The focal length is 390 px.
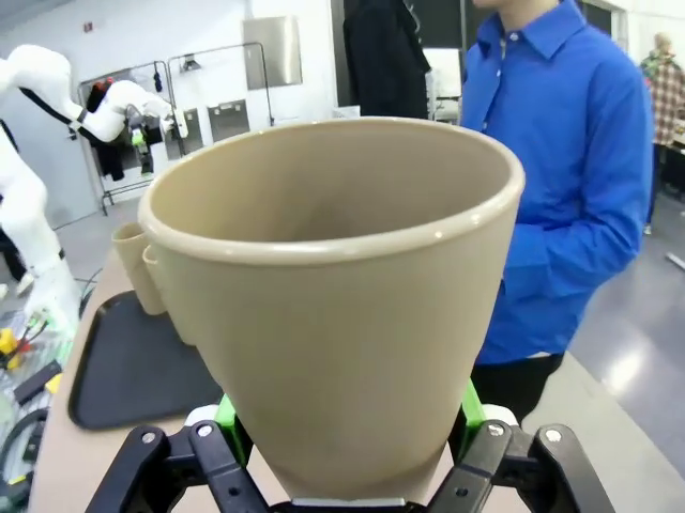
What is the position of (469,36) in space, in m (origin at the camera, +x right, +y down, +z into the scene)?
(1.470, -2.810, 4.007)

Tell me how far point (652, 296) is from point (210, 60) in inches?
168.09

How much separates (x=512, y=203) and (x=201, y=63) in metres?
4.173

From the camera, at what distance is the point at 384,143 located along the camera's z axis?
11.0cm

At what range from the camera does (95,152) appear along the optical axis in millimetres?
3301

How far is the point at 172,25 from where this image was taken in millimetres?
3084

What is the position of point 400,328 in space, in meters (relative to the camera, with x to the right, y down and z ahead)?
(0.008, 0.010, 0.062)

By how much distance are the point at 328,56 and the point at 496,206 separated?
4.399 metres

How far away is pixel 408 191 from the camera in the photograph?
113 mm

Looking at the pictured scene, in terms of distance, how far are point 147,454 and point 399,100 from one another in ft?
7.308

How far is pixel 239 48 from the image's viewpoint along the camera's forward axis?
3.437 metres

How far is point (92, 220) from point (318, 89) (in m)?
2.821

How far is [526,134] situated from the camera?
0.511m

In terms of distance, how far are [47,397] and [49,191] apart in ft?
12.600

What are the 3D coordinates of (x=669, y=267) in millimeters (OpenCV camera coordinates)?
(2317, 4, 2127)

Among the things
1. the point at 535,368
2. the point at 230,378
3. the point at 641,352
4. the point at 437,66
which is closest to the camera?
the point at 230,378

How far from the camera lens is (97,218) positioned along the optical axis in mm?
3489

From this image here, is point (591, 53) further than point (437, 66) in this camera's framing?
No

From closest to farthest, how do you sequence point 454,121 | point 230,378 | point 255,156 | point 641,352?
point 230,378 → point 255,156 → point 641,352 → point 454,121

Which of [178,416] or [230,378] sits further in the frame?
[178,416]

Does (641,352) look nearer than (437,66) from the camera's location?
Yes

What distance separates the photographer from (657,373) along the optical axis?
140.2cm

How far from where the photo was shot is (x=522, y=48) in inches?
19.19
